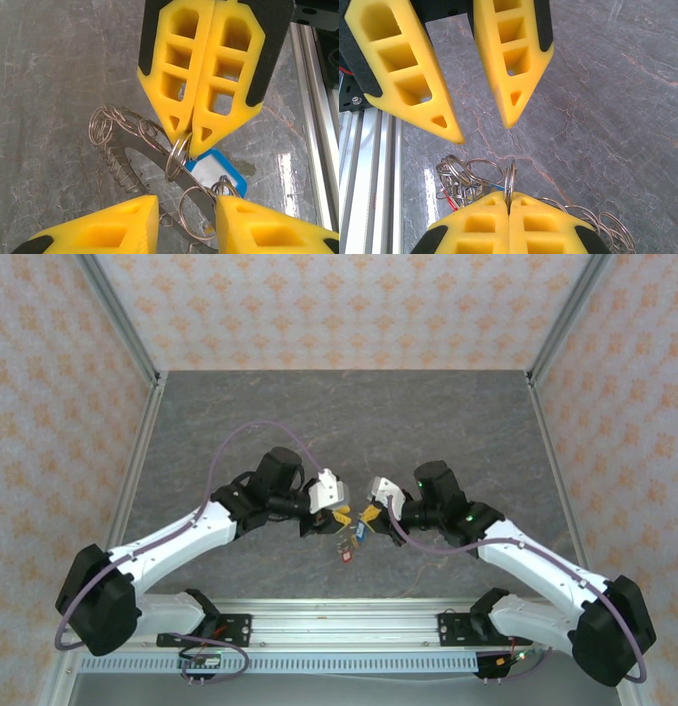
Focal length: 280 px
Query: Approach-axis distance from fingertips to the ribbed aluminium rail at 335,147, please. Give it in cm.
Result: That'd be 17.9 centimeters.
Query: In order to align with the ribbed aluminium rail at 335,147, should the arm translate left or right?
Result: For the ribbed aluminium rail at 335,147, it's right.
